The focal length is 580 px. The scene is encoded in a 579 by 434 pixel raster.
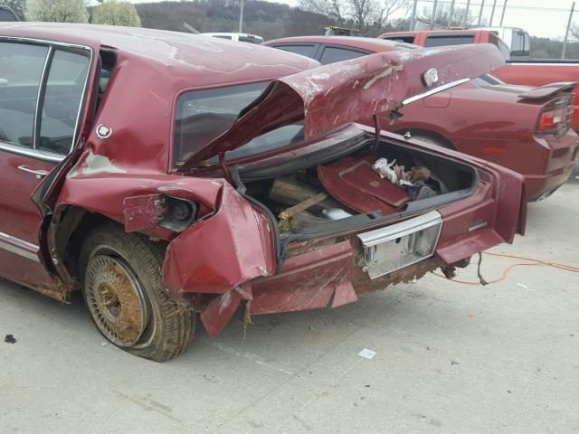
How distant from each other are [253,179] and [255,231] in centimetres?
76

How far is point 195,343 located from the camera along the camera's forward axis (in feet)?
10.8

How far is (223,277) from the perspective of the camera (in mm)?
2385

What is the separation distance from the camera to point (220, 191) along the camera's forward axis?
2480mm

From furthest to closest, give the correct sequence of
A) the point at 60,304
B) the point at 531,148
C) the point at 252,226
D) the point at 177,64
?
the point at 531,148 → the point at 60,304 → the point at 177,64 → the point at 252,226

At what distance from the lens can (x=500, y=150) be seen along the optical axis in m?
5.67

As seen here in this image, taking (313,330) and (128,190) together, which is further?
(313,330)

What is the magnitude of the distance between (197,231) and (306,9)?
4073 cm

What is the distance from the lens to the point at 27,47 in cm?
338

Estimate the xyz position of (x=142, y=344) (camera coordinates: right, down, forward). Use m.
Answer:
(-0.78, 0.67, 3.07)

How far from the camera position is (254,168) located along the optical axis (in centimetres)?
323

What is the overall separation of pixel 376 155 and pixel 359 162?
407 mm

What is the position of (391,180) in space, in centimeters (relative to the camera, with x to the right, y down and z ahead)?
(65, -24, 374)

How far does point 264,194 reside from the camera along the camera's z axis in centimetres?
359

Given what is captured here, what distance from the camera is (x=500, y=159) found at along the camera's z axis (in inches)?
223

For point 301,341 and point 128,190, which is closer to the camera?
point 128,190

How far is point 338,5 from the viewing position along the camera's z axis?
3872 cm

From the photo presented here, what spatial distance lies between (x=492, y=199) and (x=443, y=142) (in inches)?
104

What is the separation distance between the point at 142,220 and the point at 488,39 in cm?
802

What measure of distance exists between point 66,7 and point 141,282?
24603 millimetres

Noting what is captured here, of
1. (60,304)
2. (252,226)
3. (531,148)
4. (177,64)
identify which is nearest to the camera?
(252,226)

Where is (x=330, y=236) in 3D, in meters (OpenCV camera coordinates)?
(0.20, 0.09, 2.81)
